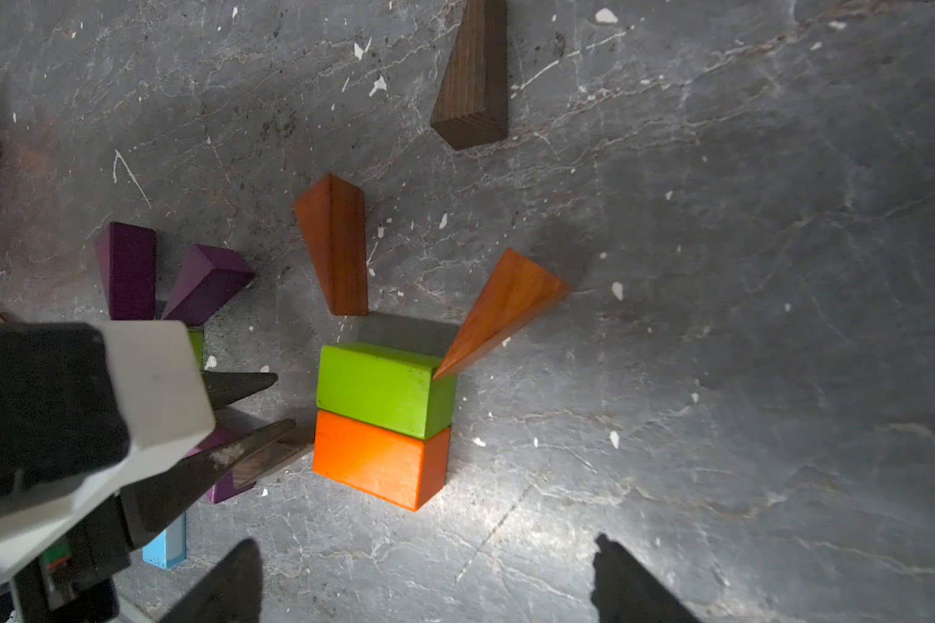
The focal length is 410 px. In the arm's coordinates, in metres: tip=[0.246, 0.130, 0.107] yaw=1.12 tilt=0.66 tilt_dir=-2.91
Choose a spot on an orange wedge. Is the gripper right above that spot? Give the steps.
Orange wedge: pixel (505, 312)
Where the gripper would land: (536, 453)
Error right in the image ≈ -0.005 m
Error up in the image ≈ 0.058 m
Image right, in the arm's axes = (cos(yaw), sin(yaw)) = (cos(1.12), sin(1.12)) = (0.436, 0.900)
Image up, in the arm's axes = (-sin(yaw), cos(yaw)) = (-0.900, 0.436)
Move = error right · image right + error up · image up = -0.005 · (0.436, 0.900) + 0.058 · (-0.900, 0.436) = (-0.054, 0.021) m
Target = tip + move = (0.246, 0.130) + (-0.054, 0.021) = (0.192, 0.151) m
Distance to move = √((-0.054)² + 0.021²) = 0.058 m
Lined up (within 0.02 m)? 0.058 ≥ 0.02, so no
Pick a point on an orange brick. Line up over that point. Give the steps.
Orange brick: pixel (377, 457)
Where the gripper would land: (536, 453)
Error right in the image ≈ -0.064 m
Error up in the image ≈ -0.002 m
Image right, in the arm's axes = (cos(yaw), sin(yaw)) = (cos(1.12), sin(1.12)) = (0.436, 0.900)
Image up, in the arm's axes = (-sin(yaw), cos(yaw)) = (-0.900, 0.436)
Move = error right · image right + error up · image up = -0.064 · (0.436, 0.900) + (-0.002) · (-0.900, 0.436) = (-0.026, -0.058) m
Target = tip + move = (0.246, 0.130) + (-0.026, -0.058) = (0.220, 0.072) m
Distance to move = √((-0.026)² + (-0.058)²) = 0.064 m
Lined up to begin with (within 0.02 m)? 0.064 ≥ 0.02, so no
